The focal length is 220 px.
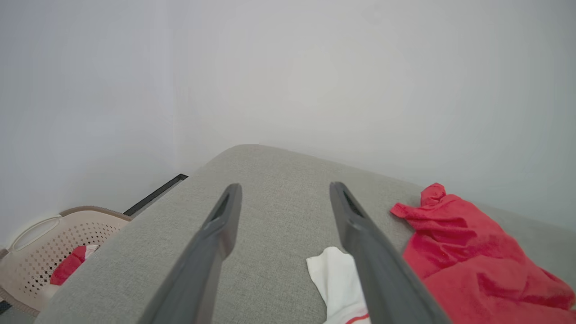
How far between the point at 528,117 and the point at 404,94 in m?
0.30

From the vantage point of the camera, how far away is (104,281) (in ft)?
0.78

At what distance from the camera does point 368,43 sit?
0.52 m

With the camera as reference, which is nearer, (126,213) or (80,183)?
(80,183)

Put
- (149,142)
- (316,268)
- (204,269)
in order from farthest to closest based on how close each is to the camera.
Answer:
(149,142) > (316,268) > (204,269)

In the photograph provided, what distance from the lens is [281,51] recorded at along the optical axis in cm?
58.0

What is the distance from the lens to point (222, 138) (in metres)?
0.77

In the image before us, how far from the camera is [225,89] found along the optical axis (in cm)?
67.6

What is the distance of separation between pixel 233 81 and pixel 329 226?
0.52m

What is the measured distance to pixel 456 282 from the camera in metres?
0.22

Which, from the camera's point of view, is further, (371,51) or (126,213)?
(126,213)

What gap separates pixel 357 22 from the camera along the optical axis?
0.51 metres

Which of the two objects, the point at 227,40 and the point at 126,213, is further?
the point at 126,213

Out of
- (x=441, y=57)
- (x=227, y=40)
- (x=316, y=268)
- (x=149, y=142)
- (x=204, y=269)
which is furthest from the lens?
(x=149, y=142)

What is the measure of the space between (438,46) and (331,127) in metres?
0.31

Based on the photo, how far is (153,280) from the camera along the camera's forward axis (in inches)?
9.52

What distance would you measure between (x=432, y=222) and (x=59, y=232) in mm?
824

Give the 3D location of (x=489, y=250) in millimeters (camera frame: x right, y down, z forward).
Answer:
(248, 116, 261)

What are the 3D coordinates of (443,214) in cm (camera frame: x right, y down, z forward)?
(22.5, 8.5, 31.5)

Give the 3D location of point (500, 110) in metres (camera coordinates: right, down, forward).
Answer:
(0.515, -0.109, 0.515)

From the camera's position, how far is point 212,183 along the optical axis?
397 millimetres

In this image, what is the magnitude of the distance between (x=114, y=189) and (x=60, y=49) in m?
0.41

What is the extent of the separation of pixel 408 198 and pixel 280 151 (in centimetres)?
28.2
